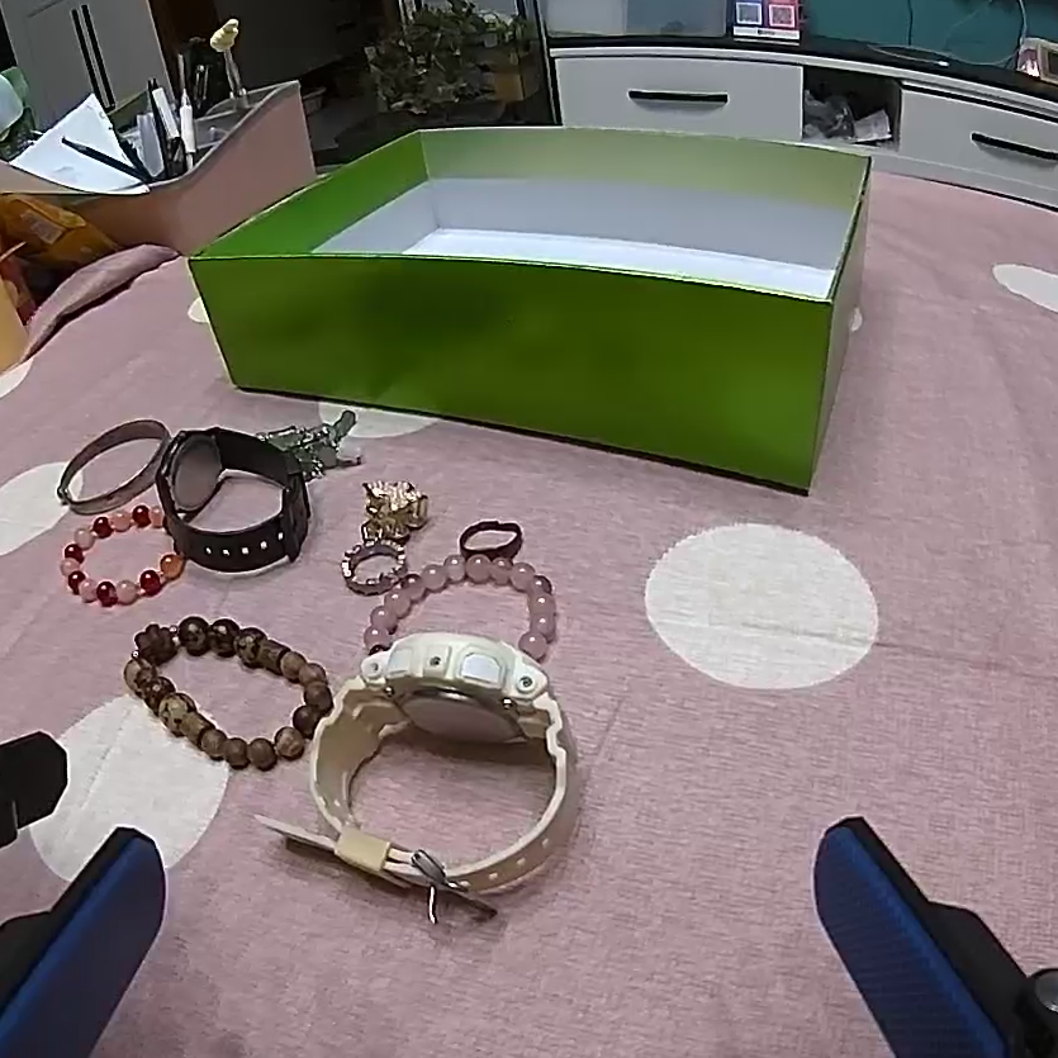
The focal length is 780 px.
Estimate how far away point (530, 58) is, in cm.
169.2
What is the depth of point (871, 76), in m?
1.398
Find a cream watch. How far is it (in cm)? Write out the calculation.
Pixel: (451, 684)
Endpoints: (382, 877), (519, 652)
Apparent size = sqrt((519 - 382)^2 + (877 - 652)^2) = 263 px
Physical size ≈ 6.1 cm
Depth = focal length * physical size / apparent size = 780 * 6.1 / 263 = 18.1 cm
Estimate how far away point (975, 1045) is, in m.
0.061
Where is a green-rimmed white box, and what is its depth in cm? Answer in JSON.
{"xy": [592, 284], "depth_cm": 23.8}
